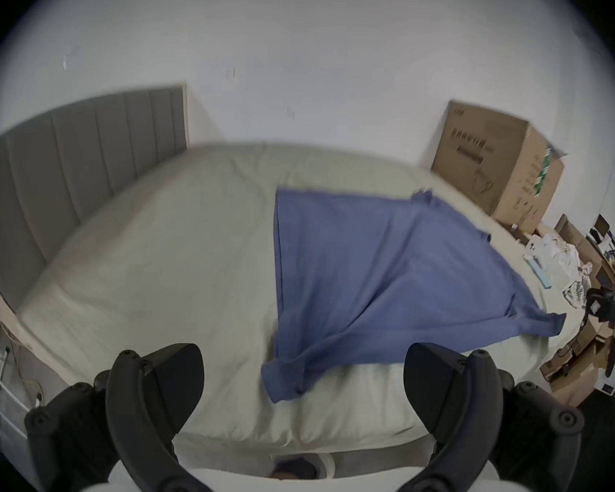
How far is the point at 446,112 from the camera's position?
920 mm

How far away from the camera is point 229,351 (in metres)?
0.198

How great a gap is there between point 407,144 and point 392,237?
3.278ft

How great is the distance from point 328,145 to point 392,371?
1.138 metres

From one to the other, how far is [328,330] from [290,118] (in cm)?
108.9

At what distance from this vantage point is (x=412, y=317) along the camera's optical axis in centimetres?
25.8

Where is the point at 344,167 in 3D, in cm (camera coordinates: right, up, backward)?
(15.0, 31.7, -78.5)

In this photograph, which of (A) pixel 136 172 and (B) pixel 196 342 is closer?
(B) pixel 196 342

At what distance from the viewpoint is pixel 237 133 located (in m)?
0.996

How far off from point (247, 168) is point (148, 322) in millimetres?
585

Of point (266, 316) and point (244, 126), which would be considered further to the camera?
point (244, 126)

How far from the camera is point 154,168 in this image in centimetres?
66.9

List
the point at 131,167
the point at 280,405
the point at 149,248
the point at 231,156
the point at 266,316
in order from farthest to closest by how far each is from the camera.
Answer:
the point at 231,156 > the point at 131,167 > the point at 149,248 > the point at 266,316 > the point at 280,405

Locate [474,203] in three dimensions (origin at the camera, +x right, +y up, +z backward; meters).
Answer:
(0.841, 0.222, -0.801)

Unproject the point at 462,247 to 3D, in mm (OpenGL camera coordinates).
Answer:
(381, -1, -414)

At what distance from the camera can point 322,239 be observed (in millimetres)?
377

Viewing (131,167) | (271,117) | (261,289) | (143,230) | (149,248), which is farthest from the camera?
(271,117)

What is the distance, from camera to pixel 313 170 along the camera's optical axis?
27.54 inches

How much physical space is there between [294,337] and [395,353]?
0.412ft

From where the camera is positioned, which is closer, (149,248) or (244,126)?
(149,248)

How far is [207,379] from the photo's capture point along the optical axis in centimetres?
16.8

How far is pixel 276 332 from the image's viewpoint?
0.741 ft

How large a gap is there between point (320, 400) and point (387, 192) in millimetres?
620
